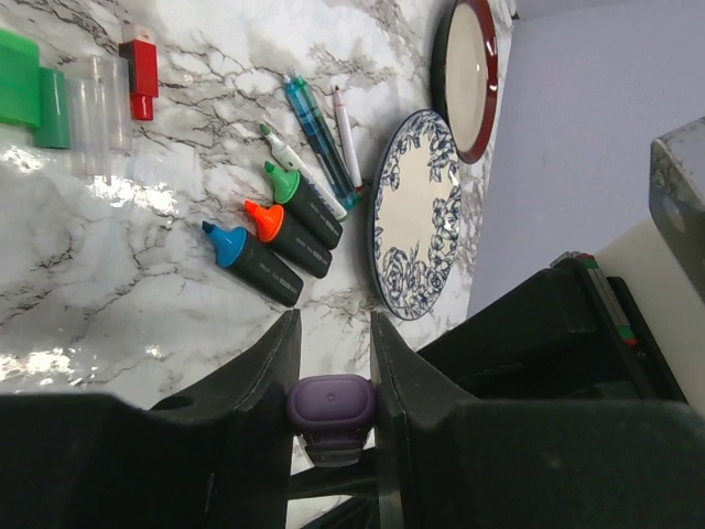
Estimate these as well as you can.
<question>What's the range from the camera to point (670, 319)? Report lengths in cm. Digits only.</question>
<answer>12</answer>
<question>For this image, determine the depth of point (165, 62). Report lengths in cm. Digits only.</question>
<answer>22</answer>
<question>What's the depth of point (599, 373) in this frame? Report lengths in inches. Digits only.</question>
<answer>5</answer>
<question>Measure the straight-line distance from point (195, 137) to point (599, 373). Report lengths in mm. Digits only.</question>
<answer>220</answer>
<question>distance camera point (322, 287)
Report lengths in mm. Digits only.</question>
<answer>356</answer>
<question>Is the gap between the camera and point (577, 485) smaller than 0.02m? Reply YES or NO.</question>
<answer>NO</answer>
